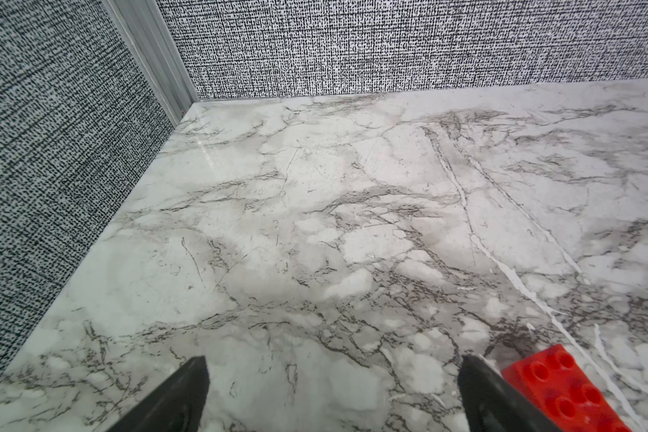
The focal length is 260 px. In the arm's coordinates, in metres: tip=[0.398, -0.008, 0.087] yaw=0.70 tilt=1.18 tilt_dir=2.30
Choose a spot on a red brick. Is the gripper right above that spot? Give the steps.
Red brick: pixel (569, 399)
Spot straight below the gripper: (337, 402)
Gap right in the picture ≈ 0.118 m
Gap up in the picture ≈ -0.003 m
Picture right, in the arm's axes = (cos(yaw), sin(yaw)) = (cos(0.70), sin(0.70)) = (0.765, 0.644)
Picture up, in the arm's axes = (-sin(yaw), cos(yaw)) = (-0.644, 0.765)
Move = gap right · picture right + gap up · picture up = 0.118 · (0.765, 0.644) + (-0.003) · (-0.644, 0.765) = (0.092, 0.074) m
Target = tip + move = (0.398, -0.008) + (0.092, 0.074) = (0.490, 0.066) m
Distance to move = √(0.092² + 0.074²) = 0.118 m
Lined up (within 0.02 m)? 0.118 ≥ 0.02, so no
